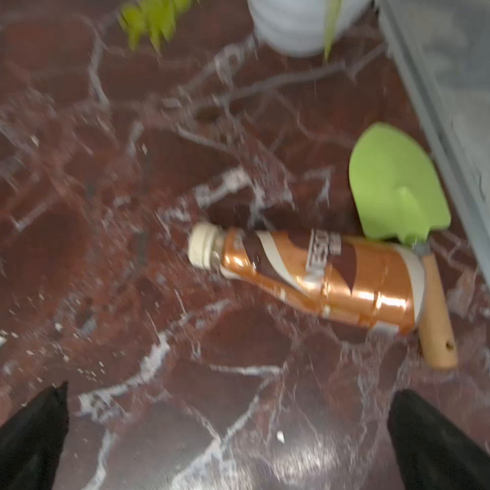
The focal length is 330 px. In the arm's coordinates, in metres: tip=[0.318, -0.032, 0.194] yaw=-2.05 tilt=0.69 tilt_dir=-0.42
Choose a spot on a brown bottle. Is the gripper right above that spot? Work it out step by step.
Brown bottle: pixel (354, 281)
Going straight down, the gripper lands at: (235, 333)
Error right in the image: about 0.080 m
Error up in the image: about 0.038 m
Image right, in the arm's axes = (cos(yaw), sin(yaw)) = (cos(-2.05), sin(-2.05)) = (-0.461, -0.887)
Image up, in the arm's axes = (-sin(yaw), cos(yaw)) = (0.887, -0.461)
Move = error right * image right + error up * image up = 0.080 * (-0.461, -0.887) + 0.038 * (0.887, -0.461) = (-0.003, -0.088) m
Goal = tip + move = (0.318, -0.032) + (-0.003, -0.088) = (0.315, -0.120) m
Distance to move = sqrt((-0.003)^2 + (-0.088)^2) = 0.088 m
Lined up (within 0.02 m)? 0.088 >= 0.02, so no
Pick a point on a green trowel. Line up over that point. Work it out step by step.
Green trowel: pixel (400, 199)
Going straight down, the gripper lands at: (235, 333)
Error right in the image: about 0.136 m
Error up in the image: about 0.102 m
Image right, in the arm's axes = (cos(yaw), sin(yaw)) = (cos(-2.05), sin(-2.05)) = (-0.461, -0.887)
Image up, in the arm's axes = (-sin(yaw), cos(yaw)) = (0.887, -0.461)
Move = error right * image right + error up * image up = 0.136 * (-0.461, -0.887) + 0.102 * (0.887, -0.461) = (0.028, -0.168) m
Goal = tip + move = (0.318, -0.032) + (0.028, -0.168) = (0.346, -0.200) m
Distance to move = sqrt(0.028^2 + (-0.168)^2) = 0.170 m
Already lined up (within 0.02 m)? 0.170 >= 0.02, so no
